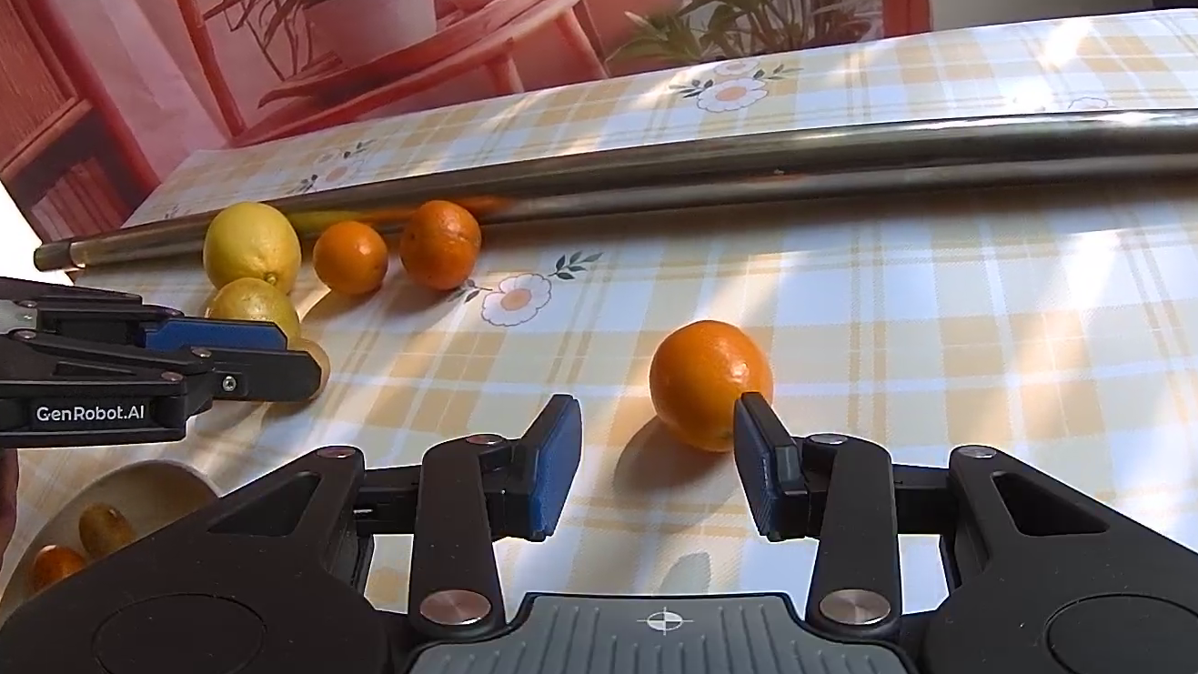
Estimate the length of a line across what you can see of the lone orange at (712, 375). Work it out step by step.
Actual size ~ 3.6 cm
Opposite edges: (667, 429), (747, 335)
Size in the image = sqrt((747 - 667)**2 + (429 - 335)**2) = 123 px
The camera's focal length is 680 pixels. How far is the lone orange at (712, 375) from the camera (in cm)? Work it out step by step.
Depth = focal length * actual size / size in the image = 680 * 3.6 / 123 = 19.9 cm
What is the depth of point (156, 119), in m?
0.585
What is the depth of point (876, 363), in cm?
20.5
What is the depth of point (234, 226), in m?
0.299
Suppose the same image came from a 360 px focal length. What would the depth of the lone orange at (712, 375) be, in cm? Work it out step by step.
Depth = focal length * actual size / size in the image = 360 * 3.6 / 123 = 10.5 cm
